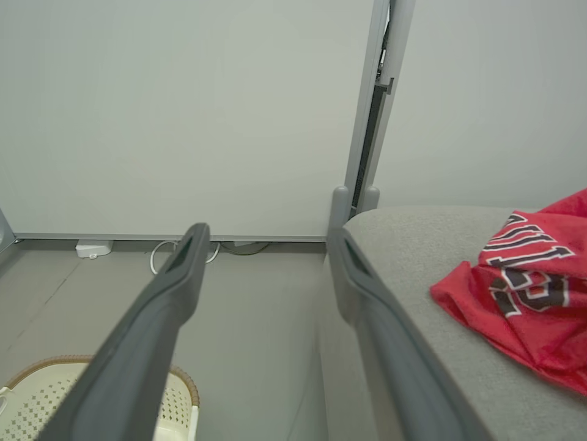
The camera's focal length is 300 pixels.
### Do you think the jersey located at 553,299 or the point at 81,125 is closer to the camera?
the jersey located at 553,299

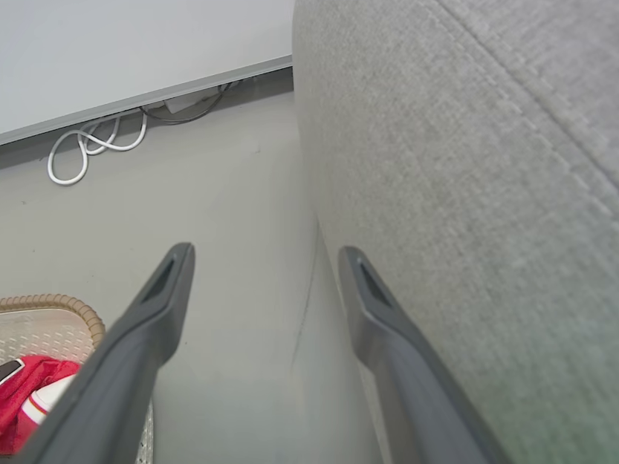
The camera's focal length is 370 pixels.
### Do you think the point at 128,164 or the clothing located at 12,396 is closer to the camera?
the clothing located at 12,396

